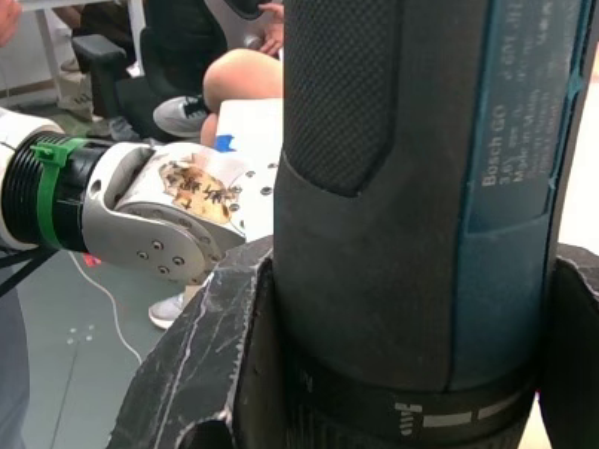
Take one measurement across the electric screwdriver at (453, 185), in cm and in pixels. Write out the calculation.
Real span ≈ 3.3 cm
Edges: (278, 179), (564, 189)
Apparent span = √((564 − 278)² + (189 − 179)²) = 286 px
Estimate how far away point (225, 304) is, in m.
0.07
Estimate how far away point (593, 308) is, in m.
0.07
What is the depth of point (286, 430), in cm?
8.1
